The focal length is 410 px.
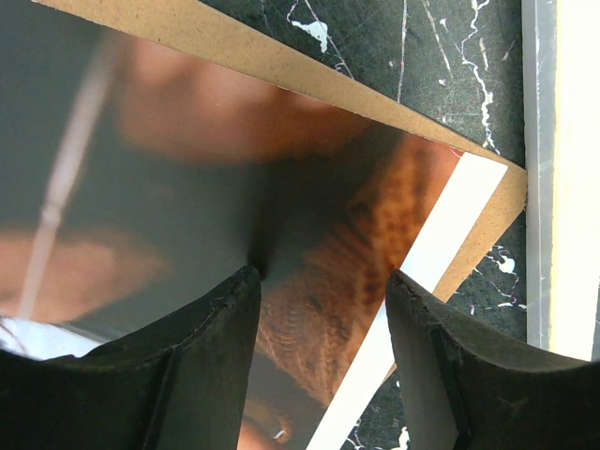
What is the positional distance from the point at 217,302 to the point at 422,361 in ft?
0.175

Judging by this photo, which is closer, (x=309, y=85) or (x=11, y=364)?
(x=11, y=364)

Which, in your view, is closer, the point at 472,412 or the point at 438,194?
the point at 472,412

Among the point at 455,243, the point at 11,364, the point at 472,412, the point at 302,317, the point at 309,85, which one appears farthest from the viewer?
the point at 302,317

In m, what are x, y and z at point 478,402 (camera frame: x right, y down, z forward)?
(0.027, 0.026, 0.058)

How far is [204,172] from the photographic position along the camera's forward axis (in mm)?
135

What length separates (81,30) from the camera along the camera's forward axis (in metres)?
0.116

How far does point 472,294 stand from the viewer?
153 mm

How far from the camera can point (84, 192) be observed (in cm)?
14.2

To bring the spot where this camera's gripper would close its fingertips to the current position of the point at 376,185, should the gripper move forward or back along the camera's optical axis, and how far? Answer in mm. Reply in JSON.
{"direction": "back", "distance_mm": 18}

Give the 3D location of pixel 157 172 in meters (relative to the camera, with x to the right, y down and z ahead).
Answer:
(-0.046, -0.017, 0.136)

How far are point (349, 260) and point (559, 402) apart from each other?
0.105m

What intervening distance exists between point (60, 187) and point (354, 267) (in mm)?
105

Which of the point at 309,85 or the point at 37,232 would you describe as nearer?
the point at 309,85

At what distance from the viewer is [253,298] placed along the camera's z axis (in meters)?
0.139

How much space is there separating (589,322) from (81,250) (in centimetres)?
19.6

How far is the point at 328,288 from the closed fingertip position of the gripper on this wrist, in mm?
8

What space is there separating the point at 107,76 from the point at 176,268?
0.069 metres

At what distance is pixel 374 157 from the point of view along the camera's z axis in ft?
0.416

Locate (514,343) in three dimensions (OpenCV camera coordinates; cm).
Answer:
(4.3, 2.4, 7.8)

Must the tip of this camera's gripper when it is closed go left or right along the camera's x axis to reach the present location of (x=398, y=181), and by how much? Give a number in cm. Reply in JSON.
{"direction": "right", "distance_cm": 2.4}

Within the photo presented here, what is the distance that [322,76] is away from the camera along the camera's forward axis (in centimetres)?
11.6

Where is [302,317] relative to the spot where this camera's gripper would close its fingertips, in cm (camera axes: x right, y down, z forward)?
(-0.7, 1.8, 1.3)

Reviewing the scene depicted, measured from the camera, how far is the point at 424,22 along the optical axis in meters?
0.109

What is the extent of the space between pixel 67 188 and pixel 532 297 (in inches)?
6.77

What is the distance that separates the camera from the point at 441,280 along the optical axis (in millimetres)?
148

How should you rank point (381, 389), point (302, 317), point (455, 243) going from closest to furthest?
1. point (455, 243)
2. point (302, 317)
3. point (381, 389)
